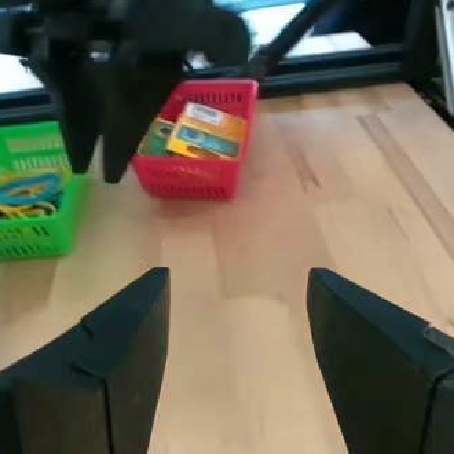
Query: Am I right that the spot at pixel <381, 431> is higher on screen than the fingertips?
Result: no
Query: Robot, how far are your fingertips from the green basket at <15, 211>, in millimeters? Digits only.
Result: 312
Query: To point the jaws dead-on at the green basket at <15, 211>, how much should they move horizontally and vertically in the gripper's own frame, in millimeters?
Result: left: 164 and down: 73
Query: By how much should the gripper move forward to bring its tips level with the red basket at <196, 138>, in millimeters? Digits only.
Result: 344
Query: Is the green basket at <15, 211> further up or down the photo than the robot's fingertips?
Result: up
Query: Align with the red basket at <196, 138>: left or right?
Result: left
